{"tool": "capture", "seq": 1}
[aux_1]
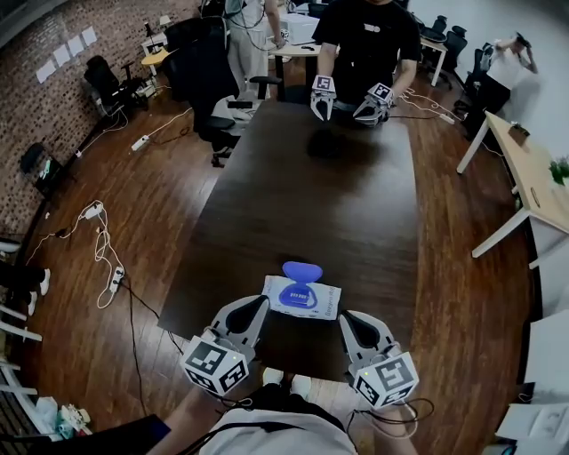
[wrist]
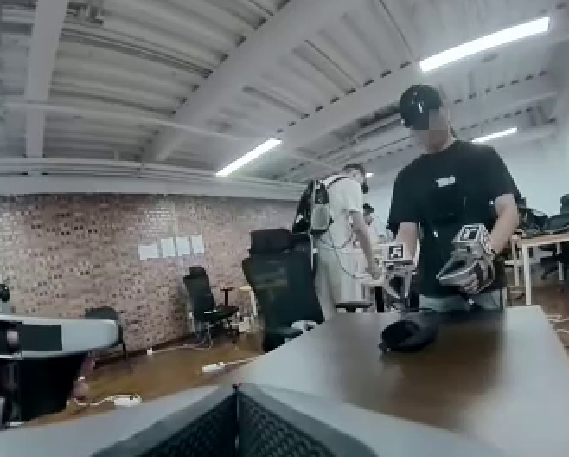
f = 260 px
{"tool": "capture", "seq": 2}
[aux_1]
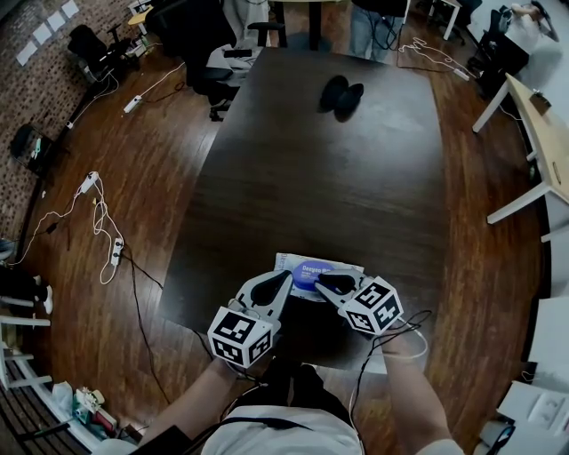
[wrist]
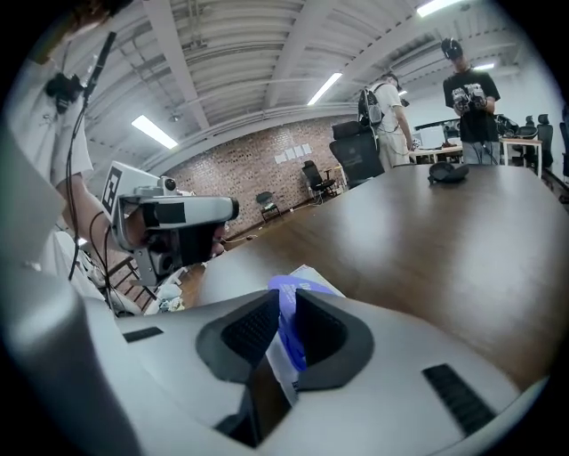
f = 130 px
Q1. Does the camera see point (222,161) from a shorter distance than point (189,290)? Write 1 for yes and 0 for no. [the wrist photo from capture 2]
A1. 0

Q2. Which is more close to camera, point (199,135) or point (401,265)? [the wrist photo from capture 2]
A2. point (401,265)

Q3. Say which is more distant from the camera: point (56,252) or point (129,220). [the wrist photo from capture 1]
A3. point (129,220)

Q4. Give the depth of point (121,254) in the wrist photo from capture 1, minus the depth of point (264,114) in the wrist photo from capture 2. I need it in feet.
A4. 1.5 ft

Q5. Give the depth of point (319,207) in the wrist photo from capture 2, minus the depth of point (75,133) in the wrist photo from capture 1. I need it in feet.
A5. -6.6 ft

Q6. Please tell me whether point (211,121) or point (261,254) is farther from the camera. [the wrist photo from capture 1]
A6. point (211,121)

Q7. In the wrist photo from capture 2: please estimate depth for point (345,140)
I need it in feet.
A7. 3.6 ft

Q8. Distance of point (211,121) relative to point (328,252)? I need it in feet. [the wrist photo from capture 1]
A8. 8.2 ft

